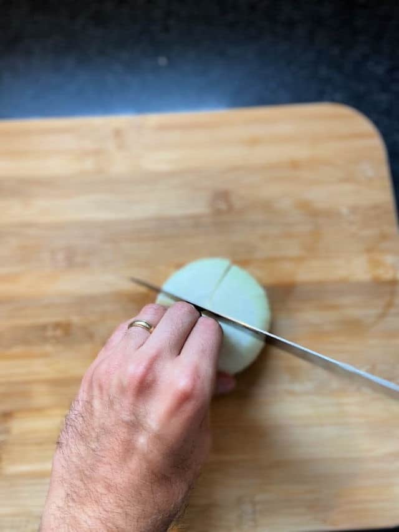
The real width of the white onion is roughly 7.8 cm.
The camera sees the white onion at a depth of 50.9 cm.
